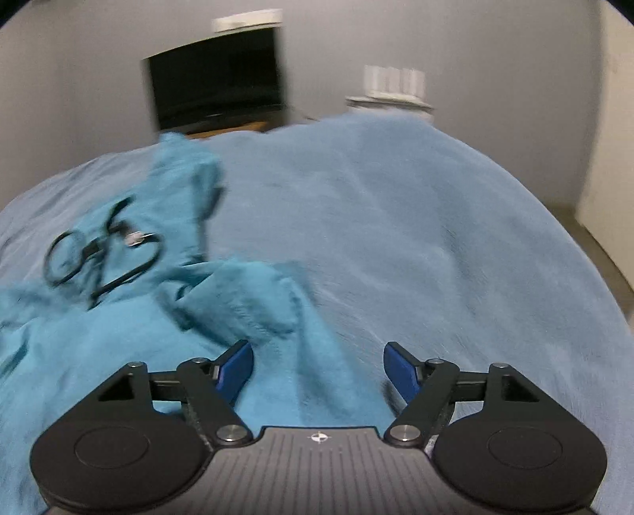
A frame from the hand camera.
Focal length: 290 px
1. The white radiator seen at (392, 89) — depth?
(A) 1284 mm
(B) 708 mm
A
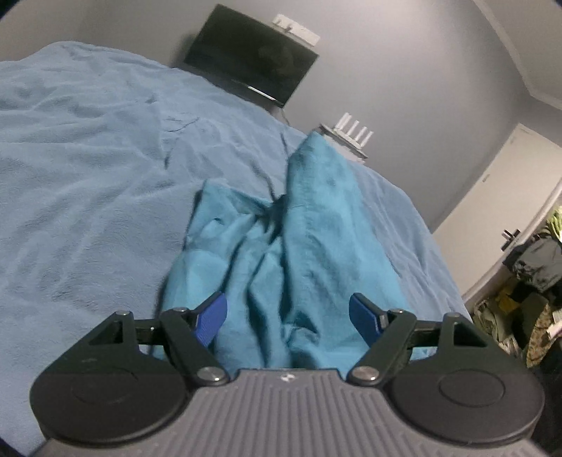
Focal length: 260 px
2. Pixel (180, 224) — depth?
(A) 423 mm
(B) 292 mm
B
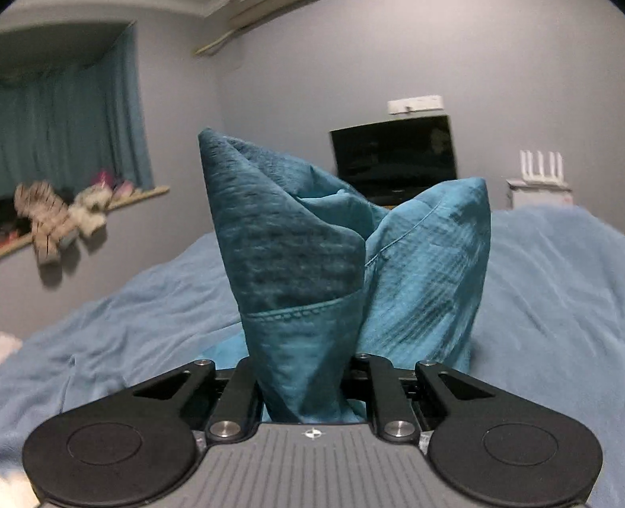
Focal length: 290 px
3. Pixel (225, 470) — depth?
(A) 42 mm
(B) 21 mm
A
